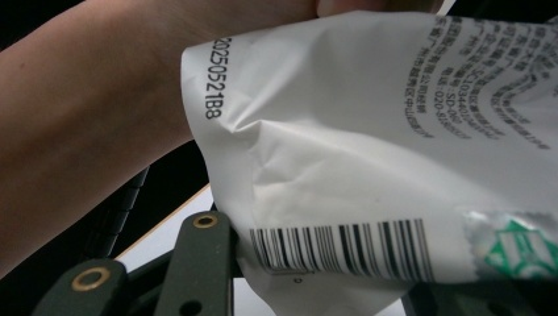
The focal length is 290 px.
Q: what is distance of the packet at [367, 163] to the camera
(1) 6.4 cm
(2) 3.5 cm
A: 1
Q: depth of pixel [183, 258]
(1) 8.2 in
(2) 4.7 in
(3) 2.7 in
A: 3
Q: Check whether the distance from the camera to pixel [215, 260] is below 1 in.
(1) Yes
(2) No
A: 2
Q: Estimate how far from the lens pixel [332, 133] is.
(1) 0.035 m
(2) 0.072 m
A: 2
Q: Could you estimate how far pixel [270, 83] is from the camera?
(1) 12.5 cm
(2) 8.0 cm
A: 2
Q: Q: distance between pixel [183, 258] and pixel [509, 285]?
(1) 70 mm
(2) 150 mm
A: 1
